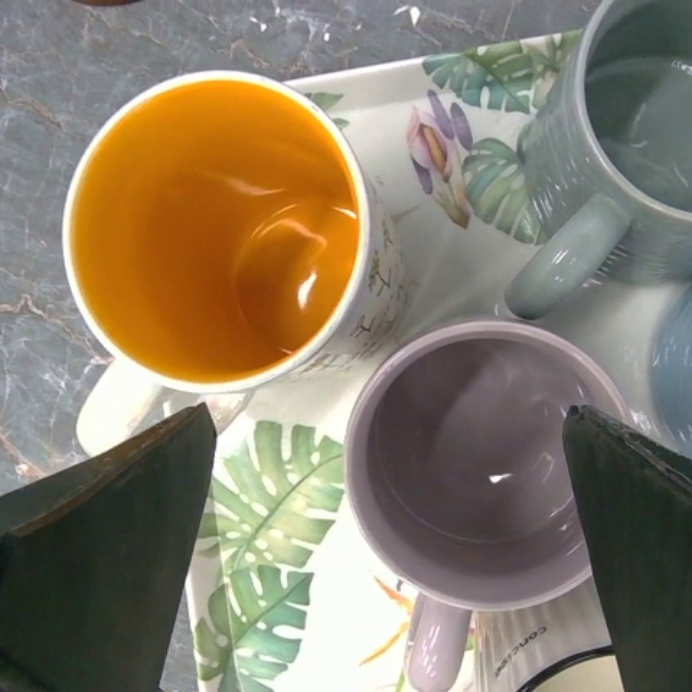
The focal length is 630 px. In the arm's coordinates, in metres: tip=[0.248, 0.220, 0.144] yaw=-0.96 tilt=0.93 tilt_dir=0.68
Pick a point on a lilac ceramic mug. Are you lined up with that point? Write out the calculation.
Lilac ceramic mug: pixel (457, 482)
Going straight down, the gripper lands at: (414, 397)
Gap right in the picture ~ 0.019 m
Gap up in the picture ~ -0.038 m
Picture right, in the arm's axes = (cos(yaw), sin(yaw)) = (cos(-0.96), sin(-0.96)) = (0.574, -0.819)
Picture up, in the arm's axes = (-sin(yaw), cos(yaw)) = (0.819, 0.574)
Move = gap right * picture right + gap up * picture up = 0.019 * (0.574, -0.819) + (-0.038) * (0.819, 0.574) = (-0.020, -0.037) m
Goal = tip + move = (0.248, 0.220) + (-0.020, -0.037) = (0.228, 0.183) m
Distance to move = sqrt((-0.020)**2 + (-0.037)**2) = 0.042 m
Lined up (within 0.02 m)? 0.042 >= 0.02, so no
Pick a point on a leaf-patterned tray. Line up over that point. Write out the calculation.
Leaf-patterned tray: pixel (300, 604)
Going straight down, the gripper lands at: (414, 397)
Gap right in the picture ~ -0.054 m
Gap up in the picture ~ -0.096 m
Picture right, in the arm's axes = (cos(yaw), sin(yaw)) = (cos(-0.96), sin(-0.96)) = (0.574, -0.819)
Picture up, in the arm's axes = (-sin(yaw), cos(yaw)) = (0.819, 0.574)
Move = gap right * picture right + gap up * picture up = -0.054 * (0.574, -0.819) + (-0.096) * (0.819, 0.574) = (-0.110, -0.011) m
Goal = tip + move = (0.248, 0.220) + (-0.110, -0.011) = (0.138, 0.209) m
Distance to move = sqrt((-0.110)**2 + (-0.011)**2) = 0.111 m
Already lined up (within 0.02 m)? 0.111 >= 0.02, so no
